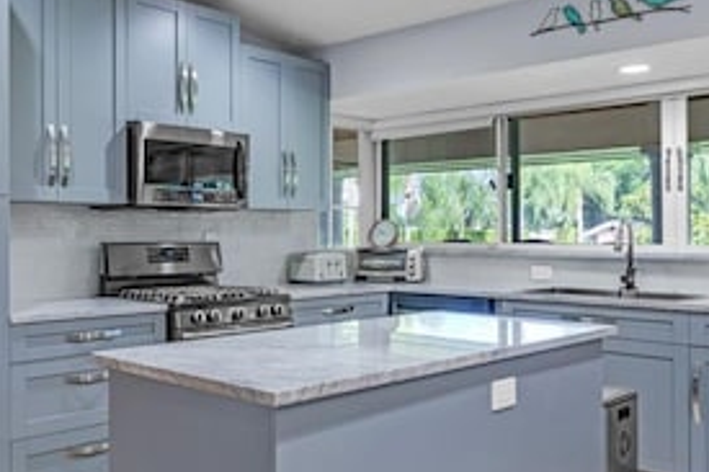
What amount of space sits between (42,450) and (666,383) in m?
2.77

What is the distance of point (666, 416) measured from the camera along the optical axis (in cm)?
392

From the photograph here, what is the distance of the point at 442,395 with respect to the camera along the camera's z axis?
212cm

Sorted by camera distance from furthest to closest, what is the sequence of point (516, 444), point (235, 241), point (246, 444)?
point (235, 241), point (516, 444), point (246, 444)

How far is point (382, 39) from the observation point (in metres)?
4.97

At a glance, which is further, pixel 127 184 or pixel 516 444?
pixel 127 184

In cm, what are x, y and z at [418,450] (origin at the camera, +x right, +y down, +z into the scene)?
(15, 53, 205)

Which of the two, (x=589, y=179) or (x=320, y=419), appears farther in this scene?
(x=589, y=179)

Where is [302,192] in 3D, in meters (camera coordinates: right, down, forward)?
(-0.33, -0.27, 4.97)

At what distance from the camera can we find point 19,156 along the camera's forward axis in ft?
11.1

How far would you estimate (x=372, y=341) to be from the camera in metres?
2.33

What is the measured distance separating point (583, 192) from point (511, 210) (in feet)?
1.53

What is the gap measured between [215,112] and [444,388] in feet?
8.54

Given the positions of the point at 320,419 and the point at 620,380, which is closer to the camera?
the point at 320,419

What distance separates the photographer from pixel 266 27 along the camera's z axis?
492 centimetres

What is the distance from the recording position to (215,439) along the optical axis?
1.80 m

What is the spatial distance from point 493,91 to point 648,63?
0.92m

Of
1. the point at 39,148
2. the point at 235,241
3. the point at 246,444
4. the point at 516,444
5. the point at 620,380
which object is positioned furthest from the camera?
the point at 235,241

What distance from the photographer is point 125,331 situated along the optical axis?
3.42 m

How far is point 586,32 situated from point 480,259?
1.65 metres

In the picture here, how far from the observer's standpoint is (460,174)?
5518 mm

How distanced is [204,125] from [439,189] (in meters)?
1.97

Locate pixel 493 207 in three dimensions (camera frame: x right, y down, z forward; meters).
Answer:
(0.86, -0.19, 5.35)
